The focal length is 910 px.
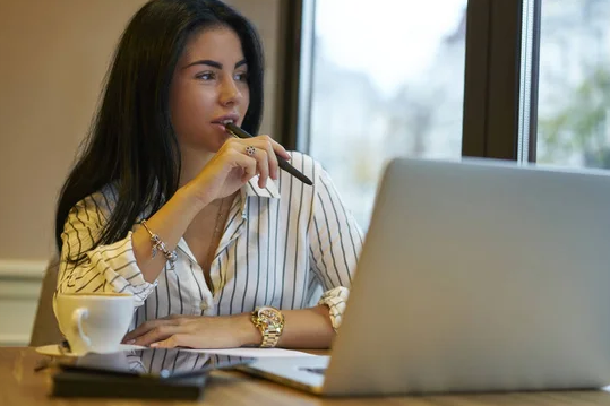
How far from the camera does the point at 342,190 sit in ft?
7.56

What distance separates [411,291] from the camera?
0.81 metres

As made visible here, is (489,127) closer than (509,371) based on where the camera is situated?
No

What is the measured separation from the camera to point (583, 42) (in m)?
1.45

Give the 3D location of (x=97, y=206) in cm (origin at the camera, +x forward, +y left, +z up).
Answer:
(163, 37, -1)

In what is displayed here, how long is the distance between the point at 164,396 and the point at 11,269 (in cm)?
180

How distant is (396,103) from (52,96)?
1.04 metres

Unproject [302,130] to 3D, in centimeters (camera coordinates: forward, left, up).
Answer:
(247, 1, 20)

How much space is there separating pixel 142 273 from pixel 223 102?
1.21 feet

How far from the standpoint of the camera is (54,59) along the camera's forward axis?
2547mm

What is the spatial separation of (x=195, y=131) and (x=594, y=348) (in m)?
0.93

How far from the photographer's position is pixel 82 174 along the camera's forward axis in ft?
5.54

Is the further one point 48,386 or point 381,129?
point 381,129

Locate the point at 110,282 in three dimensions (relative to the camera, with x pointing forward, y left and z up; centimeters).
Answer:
(138, 29, -12)

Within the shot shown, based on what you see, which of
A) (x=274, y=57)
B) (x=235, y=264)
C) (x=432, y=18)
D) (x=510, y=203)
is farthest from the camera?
(x=274, y=57)

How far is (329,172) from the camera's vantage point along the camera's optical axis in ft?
7.71

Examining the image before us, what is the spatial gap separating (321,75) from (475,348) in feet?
5.26

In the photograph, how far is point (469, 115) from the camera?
5.49 ft

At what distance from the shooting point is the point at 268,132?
2.50m

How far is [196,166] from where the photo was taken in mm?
1723

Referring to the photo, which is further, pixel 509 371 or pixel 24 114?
pixel 24 114

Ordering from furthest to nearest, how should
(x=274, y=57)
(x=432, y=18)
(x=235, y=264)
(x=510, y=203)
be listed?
(x=274, y=57), (x=432, y=18), (x=235, y=264), (x=510, y=203)

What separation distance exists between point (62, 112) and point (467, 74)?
52.0 inches
